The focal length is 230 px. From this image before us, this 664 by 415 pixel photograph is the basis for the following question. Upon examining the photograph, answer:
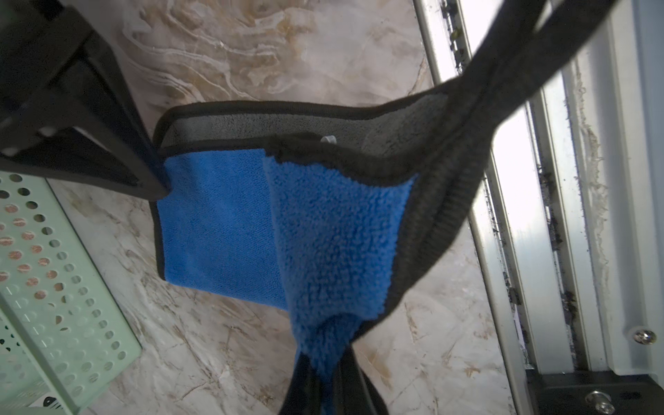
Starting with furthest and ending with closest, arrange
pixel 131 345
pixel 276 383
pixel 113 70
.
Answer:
pixel 131 345
pixel 276 383
pixel 113 70

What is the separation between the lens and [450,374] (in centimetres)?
19.5

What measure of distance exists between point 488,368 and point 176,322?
0.32 m

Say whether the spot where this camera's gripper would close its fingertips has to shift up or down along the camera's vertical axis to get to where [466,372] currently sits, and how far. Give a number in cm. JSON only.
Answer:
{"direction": "down", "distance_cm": 7.4}

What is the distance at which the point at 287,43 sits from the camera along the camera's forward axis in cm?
16.2

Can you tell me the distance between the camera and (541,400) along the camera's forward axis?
0.567ft

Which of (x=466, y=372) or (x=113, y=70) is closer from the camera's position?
(x=113, y=70)

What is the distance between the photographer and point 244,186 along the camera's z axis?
17.3 centimetres

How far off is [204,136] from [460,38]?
187 mm

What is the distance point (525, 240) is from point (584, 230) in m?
0.03

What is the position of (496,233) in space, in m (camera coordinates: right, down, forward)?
(0.115, 0.014, 0.159)

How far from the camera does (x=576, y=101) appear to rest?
5.12 inches

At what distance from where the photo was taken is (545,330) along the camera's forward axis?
0.17 m

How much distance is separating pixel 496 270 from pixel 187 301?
292 mm

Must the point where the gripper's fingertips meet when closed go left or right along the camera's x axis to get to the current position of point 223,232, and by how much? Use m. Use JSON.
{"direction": "left", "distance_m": 0.086}

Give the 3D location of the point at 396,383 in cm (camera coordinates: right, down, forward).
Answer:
(6.1, 14.6, 21.2)

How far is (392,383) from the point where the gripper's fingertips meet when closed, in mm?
162

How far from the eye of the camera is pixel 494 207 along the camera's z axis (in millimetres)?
155

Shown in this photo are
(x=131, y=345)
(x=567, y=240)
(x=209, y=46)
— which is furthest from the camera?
(x=131, y=345)

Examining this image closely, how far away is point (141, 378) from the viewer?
318 mm

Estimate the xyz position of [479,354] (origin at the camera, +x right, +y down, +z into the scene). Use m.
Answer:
(0.120, 0.106, 0.184)

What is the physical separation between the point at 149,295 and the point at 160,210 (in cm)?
12.5

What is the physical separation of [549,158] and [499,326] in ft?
0.38

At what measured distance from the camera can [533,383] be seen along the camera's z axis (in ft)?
0.58

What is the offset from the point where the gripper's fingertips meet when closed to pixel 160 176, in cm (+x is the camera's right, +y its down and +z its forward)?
(-10.2, -7.0, 4.5)

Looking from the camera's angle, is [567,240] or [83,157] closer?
[83,157]

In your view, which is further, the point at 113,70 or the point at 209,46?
the point at 209,46
